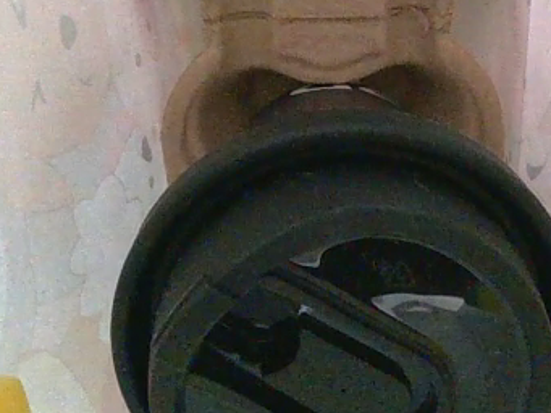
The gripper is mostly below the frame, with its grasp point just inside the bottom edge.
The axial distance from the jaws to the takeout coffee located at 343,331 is 0.6 inches.
